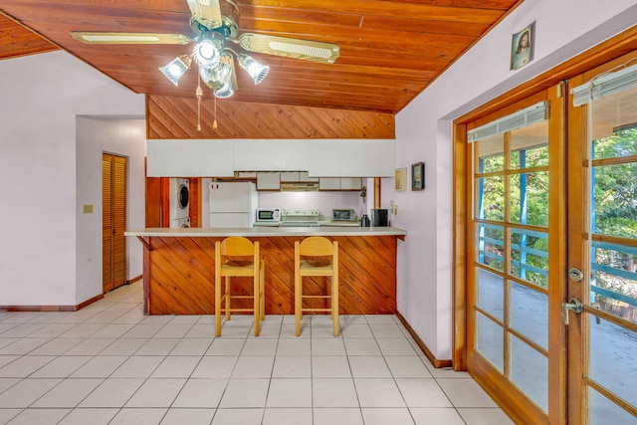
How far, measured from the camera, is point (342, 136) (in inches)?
156

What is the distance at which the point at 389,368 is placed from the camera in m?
2.56

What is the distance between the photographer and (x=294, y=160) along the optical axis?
3.90 m

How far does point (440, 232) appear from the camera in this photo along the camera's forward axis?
8.44 feet

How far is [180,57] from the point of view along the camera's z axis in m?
2.07

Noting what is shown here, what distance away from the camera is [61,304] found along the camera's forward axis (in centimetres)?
386

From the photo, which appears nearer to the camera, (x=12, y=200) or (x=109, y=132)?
(x=12, y=200)

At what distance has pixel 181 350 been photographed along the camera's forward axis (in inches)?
112

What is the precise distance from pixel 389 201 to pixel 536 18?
2676 millimetres

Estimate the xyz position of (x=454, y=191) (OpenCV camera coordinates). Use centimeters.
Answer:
(108, -17, 251)

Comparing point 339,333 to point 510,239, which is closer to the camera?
point 510,239

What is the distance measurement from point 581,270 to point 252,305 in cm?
315

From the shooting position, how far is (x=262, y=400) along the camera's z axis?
214 centimetres

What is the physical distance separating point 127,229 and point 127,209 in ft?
1.09

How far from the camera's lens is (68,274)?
12.7ft

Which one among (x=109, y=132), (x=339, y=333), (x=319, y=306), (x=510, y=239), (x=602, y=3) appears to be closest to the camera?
(x=602, y=3)

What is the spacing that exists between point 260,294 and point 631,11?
3.30 metres

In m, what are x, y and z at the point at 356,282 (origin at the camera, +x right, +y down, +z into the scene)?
(0.46, 0.83, 3.77)

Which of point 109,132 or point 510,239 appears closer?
point 510,239

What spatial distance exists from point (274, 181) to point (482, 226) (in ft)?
13.9

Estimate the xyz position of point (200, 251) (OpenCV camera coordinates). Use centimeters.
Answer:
(-139, 46, 372)

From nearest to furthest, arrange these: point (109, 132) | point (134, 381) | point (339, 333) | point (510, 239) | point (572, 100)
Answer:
point (572, 100)
point (510, 239)
point (134, 381)
point (339, 333)
point (109, 132)

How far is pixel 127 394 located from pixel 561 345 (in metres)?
2.69
